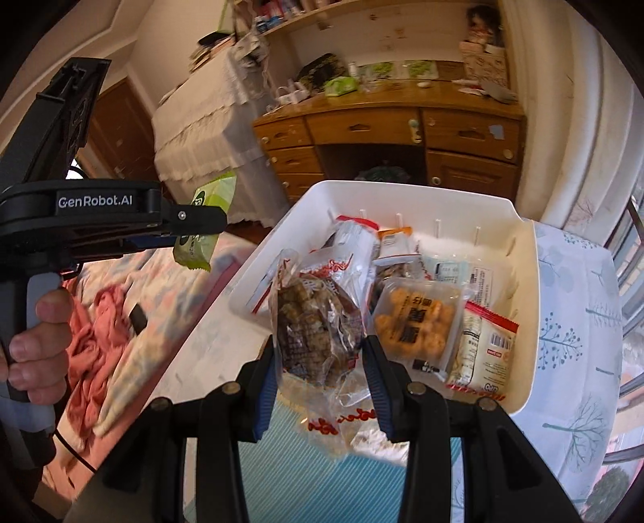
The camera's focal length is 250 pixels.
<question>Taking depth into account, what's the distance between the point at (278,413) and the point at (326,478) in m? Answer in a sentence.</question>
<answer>As the crow flies, the point at (278,413) to the point at (326,478) is 0.100 meters.</answer>
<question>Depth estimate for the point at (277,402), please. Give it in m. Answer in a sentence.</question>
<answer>The picture puts the point at (277,402) at a depth of 0.270 meters.</answer>
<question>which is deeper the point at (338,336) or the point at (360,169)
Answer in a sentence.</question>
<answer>Given the point at (338,336) and the point at (360,169), the farther one from the lens is the point at (360,169).</answer>
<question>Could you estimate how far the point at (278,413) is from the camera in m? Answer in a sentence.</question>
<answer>The distance between the lens and the point at (278,413) is 0.261 meters.</answer>
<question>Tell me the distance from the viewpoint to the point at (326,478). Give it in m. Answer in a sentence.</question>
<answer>From where the picture was taken, the point at (326,478) is about 0.198 meters away.</answer>
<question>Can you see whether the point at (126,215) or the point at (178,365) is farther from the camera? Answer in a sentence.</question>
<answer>In terms of distance to the camera, between the point at (126,215) and the point at (178,365) the larger belongs to the point at (178,365).</answer>
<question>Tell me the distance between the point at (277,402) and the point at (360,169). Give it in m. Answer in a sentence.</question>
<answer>Taking depth into account, the point at (277,402) and the point at (360,169) are 1.304 meters apart.</answer>
